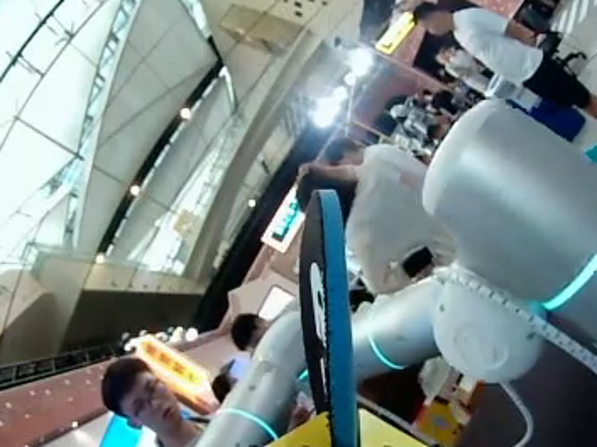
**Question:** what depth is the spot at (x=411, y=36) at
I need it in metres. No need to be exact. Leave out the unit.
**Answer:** 5.8

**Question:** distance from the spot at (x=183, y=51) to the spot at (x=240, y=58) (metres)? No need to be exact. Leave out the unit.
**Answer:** 1.3

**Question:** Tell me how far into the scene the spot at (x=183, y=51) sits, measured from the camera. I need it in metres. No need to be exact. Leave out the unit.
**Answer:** 5.3

